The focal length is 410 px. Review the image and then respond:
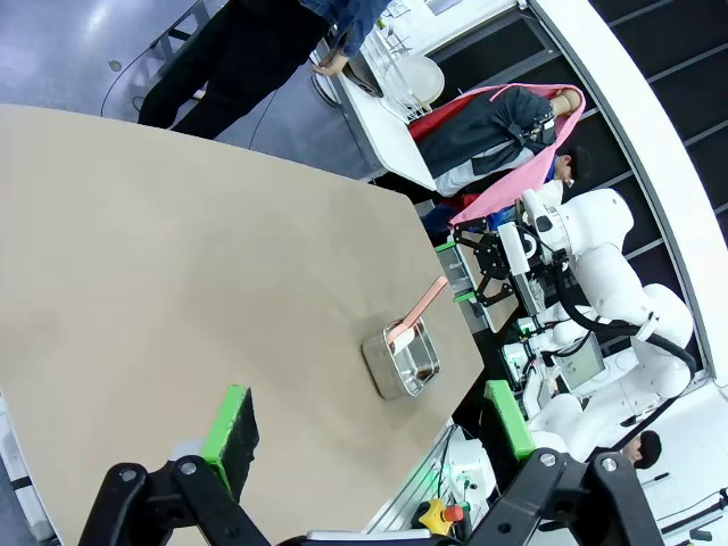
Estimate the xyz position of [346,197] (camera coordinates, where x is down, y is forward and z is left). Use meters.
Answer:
(-0.179, 0.888, 0.037)

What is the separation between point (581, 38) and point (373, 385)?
497.4 centimetres

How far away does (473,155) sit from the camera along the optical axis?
6.551ft

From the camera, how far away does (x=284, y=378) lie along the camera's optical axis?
0.503m

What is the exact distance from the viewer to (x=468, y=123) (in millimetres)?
1956

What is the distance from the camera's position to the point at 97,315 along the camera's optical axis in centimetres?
32.3

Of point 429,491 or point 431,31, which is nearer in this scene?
point 429,491

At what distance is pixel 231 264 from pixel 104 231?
17.7 centimetres

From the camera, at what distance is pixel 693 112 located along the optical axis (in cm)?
326.5

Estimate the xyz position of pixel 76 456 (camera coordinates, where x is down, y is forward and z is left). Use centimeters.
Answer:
(14.1, 25.2, 22.8)

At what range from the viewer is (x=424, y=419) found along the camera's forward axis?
758 mm

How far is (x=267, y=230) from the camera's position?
1.967 feet

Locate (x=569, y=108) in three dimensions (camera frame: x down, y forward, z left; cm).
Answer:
(-86.8, 179.9, -104.8)

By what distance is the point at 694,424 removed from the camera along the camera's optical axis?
306.7 centimetres

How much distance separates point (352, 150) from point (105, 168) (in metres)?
3.274

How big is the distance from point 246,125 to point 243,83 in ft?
4.099

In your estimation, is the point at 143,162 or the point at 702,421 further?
the point at 702,421

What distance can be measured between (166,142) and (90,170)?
0.136m

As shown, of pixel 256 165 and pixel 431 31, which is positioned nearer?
pixel 256 165

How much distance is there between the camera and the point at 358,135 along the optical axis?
1.330m

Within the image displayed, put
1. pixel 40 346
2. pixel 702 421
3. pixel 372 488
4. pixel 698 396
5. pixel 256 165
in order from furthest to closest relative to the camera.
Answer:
pixel 698 396 → pixel 702 421 → pixel 256 165 → pixel 372 488 → pixel 40 346

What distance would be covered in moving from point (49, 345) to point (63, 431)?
0.073 metres

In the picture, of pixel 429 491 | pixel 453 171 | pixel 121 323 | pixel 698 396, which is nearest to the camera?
pixel 121 323
